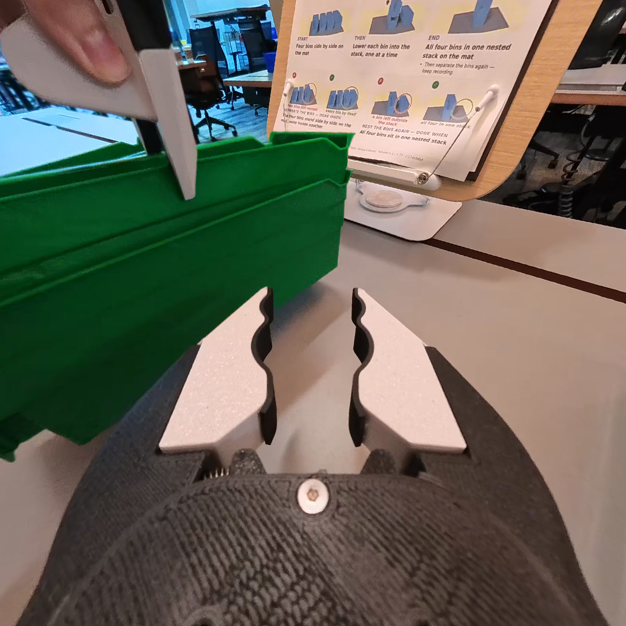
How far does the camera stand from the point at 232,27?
12.932 ft

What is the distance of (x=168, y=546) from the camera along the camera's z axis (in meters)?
0.043

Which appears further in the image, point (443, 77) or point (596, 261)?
point (596, 261)

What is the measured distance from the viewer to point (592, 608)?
4.1 centimetres

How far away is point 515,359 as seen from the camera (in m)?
0.247

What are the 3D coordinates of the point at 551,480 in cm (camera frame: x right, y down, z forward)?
(16.6, 11.6, 18.3)

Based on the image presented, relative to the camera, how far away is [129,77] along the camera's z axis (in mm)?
115

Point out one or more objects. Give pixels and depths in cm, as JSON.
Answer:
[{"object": "wooden stand", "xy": [517, 130], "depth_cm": 24.9}, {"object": "bench", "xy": [474, 338], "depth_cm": 26.6}]

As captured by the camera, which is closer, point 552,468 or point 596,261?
point 552,468

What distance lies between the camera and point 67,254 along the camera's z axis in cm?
12.5

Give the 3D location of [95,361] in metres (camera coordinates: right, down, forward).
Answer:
(-0.126, 0.028, 0.153)

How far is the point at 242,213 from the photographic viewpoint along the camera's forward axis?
7.13 inches

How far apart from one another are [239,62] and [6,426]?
581.8 centimetres

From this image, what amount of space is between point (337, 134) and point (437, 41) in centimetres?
16.4

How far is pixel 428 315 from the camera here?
0.952 feet

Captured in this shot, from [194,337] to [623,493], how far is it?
1.031 ft

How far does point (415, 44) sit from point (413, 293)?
10.27 inches

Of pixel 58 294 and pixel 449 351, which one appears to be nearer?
pixel 58 294
